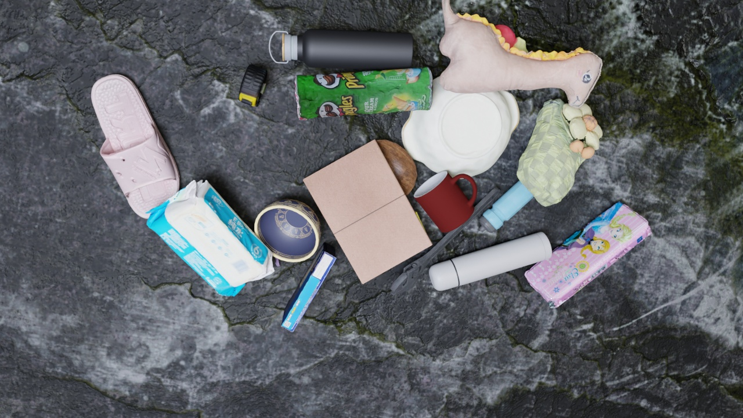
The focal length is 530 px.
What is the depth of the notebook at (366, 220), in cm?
92.1
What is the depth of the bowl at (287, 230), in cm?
91.2
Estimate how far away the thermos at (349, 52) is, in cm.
87.4
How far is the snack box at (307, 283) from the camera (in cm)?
93.1
